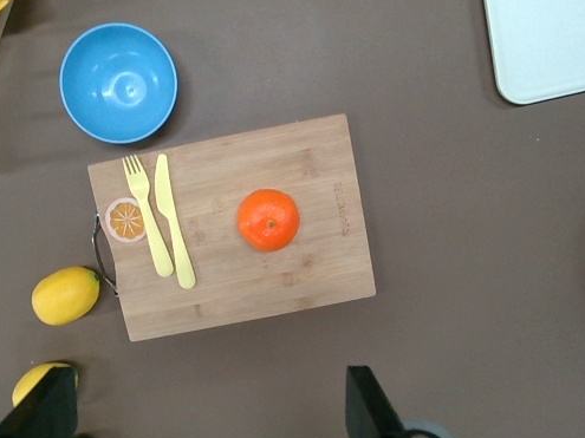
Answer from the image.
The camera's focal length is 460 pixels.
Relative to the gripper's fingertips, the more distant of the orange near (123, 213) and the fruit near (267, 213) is the orange.
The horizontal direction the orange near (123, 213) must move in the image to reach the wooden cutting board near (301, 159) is right.
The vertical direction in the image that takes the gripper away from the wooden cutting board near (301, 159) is down.
